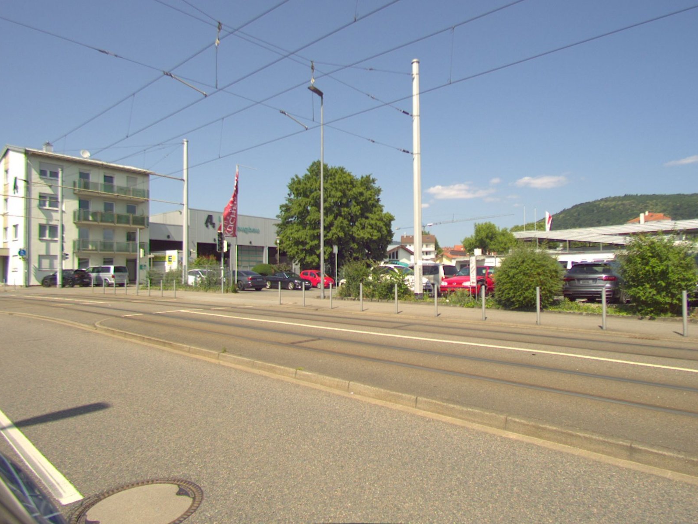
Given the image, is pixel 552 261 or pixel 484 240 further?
pixel 484 240

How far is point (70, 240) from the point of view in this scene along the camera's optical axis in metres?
42.2

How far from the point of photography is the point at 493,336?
8907mm

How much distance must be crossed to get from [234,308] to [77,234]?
112 feet

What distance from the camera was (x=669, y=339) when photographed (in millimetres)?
8467

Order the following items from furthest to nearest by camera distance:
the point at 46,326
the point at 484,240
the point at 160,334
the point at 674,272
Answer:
the point at 484,240, the point at 46,326, the point at 674,272, the point at 160,334

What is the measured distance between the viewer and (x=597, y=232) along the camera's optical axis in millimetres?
69706

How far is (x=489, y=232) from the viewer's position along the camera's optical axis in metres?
72.4

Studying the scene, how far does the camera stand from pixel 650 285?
35.9ft

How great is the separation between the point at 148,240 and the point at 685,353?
162 ft

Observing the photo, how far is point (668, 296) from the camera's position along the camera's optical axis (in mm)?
11022

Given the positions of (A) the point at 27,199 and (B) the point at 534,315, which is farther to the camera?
(A) the point at 27,199

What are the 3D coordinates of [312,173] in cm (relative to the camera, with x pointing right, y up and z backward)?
(-374, 884, -4482)

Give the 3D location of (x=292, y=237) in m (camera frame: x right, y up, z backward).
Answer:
(-5.16, 2.17, -40.66)

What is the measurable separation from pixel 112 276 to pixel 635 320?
41021 millimetres

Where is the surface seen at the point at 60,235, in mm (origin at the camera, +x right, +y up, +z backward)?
(-24267, 2197, -37395)

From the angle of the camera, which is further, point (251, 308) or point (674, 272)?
point (251, 308)

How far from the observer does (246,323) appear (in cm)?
1151

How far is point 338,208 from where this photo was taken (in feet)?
136

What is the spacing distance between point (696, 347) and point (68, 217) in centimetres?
4799

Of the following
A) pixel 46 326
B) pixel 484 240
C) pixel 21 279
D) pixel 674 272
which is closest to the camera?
pixel 674 272

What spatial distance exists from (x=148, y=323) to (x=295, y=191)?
103 feet

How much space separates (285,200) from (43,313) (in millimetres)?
32922
